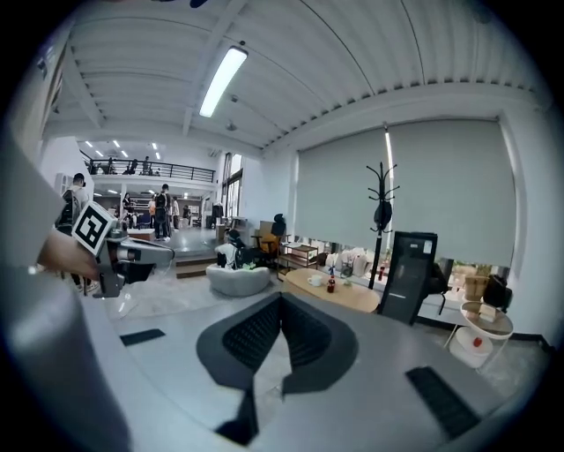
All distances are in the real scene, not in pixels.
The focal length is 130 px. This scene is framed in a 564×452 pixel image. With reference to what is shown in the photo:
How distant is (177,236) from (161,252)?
16.531ft

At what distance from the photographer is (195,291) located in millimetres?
1624

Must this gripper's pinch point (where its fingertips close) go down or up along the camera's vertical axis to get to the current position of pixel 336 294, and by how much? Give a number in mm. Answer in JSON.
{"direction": "down", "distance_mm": 554}

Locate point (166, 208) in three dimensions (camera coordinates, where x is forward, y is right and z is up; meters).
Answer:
(3.143, -3.488, 0.572)

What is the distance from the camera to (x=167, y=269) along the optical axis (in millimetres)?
2065

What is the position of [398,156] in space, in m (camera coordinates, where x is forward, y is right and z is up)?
(1.335, 1.540, 0.963)

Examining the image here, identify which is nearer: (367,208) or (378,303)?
(378,303)

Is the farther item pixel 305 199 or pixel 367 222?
pixel 305 199

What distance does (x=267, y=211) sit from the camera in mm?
3207

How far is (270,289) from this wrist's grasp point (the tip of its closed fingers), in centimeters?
209.7

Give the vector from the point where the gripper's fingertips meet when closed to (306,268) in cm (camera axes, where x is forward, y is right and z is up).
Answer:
(162.7, 30.0, -49.3)

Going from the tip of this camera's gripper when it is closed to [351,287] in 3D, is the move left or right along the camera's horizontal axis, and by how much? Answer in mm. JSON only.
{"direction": "right", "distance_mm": 693}

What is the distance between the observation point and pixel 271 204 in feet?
10.089

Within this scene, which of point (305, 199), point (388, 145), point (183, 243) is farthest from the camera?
point (183, 243)

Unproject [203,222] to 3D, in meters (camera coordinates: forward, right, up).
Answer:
(6.196, -4.164, 0.315)

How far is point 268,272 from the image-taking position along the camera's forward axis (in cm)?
194.0

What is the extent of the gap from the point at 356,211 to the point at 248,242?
278.7 cm

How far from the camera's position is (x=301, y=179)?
2.665 m

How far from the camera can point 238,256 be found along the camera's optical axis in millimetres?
1906

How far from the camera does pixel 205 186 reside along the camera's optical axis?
656.6 centimetres

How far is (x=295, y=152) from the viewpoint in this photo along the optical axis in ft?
8.787

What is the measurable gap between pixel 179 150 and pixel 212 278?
751.6cm

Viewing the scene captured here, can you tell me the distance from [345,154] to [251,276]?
7.817 ft

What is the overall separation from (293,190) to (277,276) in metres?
1.779

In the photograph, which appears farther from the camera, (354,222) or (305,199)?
(305,199)

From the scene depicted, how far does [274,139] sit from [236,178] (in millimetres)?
3184

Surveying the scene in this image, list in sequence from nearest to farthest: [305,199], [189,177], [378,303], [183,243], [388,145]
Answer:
[378,303], [388,145], [305,199], [183,243], [189,177]
